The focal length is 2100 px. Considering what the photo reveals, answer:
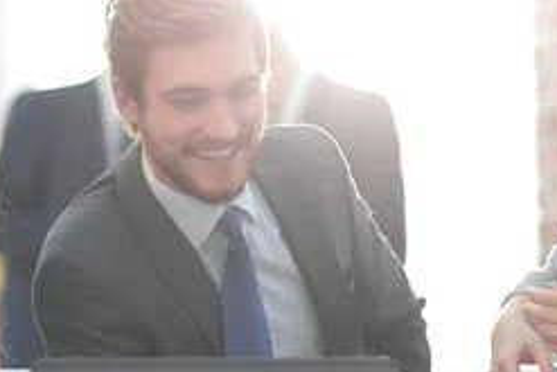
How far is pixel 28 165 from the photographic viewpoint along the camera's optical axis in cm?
397

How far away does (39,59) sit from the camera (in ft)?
19.2

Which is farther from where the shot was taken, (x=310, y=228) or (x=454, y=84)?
(x=454, y=84)

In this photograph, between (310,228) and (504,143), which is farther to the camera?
(504,143)

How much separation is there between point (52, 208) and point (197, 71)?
114cm

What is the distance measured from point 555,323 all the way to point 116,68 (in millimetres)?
729

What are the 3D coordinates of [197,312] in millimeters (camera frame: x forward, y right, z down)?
(2852, -110, 171)

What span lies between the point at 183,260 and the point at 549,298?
519 millimetres

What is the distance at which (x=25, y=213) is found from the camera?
394 cm

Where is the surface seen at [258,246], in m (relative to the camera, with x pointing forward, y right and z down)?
(3.00, -0.03, 0.09)

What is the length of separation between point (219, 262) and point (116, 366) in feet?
3.05

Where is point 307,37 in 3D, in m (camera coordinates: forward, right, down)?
(6.00, 0.08, -0.42)

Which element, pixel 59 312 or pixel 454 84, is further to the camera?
pixel 454 84

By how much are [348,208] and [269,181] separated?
131 mm

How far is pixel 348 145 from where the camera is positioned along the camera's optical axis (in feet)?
12.6

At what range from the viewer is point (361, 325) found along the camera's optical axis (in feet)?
9.93

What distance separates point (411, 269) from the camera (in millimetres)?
6088

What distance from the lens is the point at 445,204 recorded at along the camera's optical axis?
242 inches

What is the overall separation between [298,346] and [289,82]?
1139 mm

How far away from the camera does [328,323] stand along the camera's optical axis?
2950 mm

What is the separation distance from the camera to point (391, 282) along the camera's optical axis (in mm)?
3106
